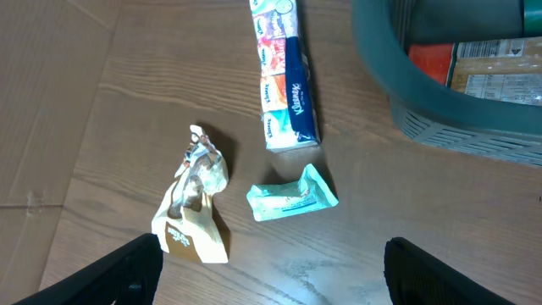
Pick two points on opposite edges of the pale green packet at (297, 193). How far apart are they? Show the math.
Real size ~ 11.4 cm
Opposite edges: (253, 211), (325, 183)
Apparent size = sqrt((325 - 253)**2 + (211 - 183)**2) = 77 px
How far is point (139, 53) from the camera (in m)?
0.563
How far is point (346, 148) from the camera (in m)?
0.415
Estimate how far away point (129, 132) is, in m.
0.541
